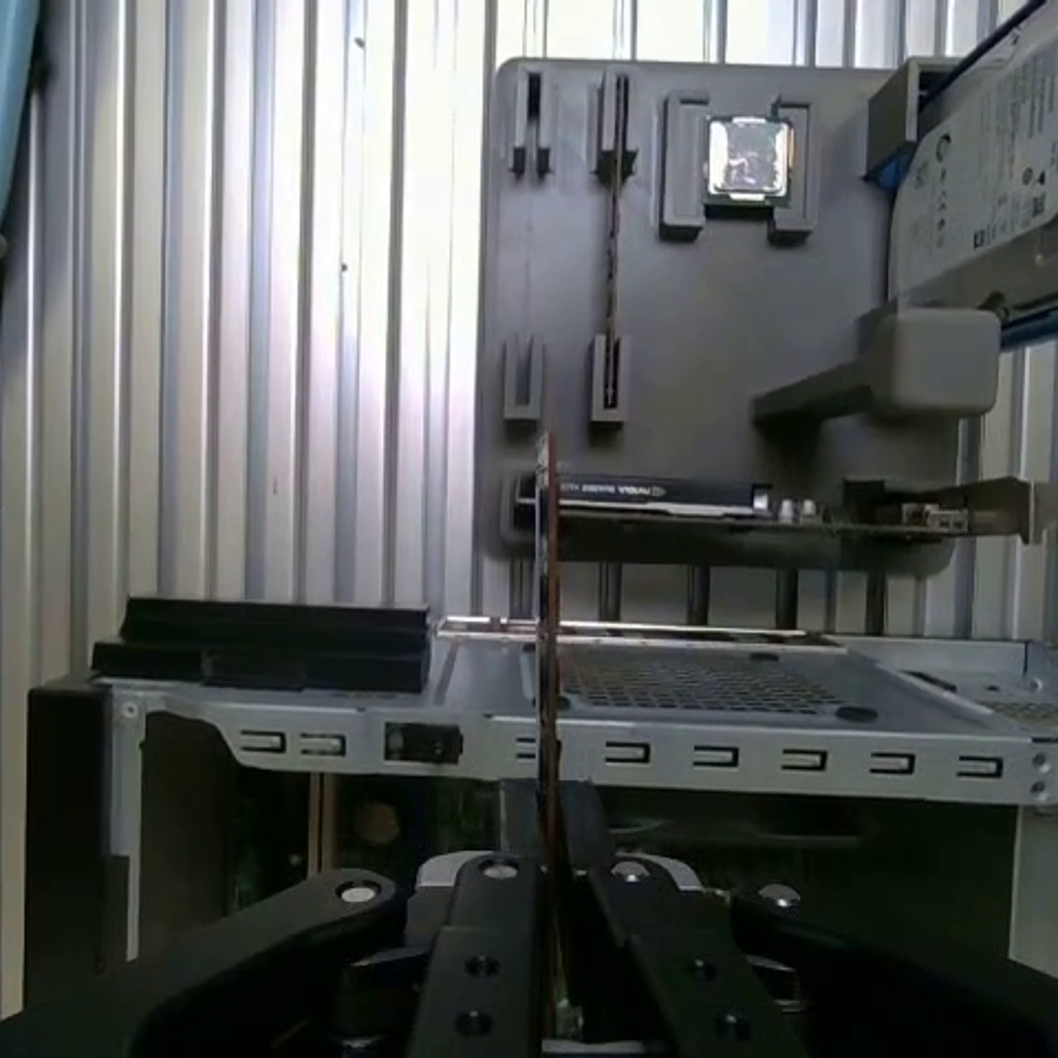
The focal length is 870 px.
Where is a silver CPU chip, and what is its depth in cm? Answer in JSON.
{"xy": [750, 148], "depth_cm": 36.0}
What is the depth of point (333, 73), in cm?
37.8
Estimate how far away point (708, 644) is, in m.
0.339
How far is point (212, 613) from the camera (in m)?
0.250
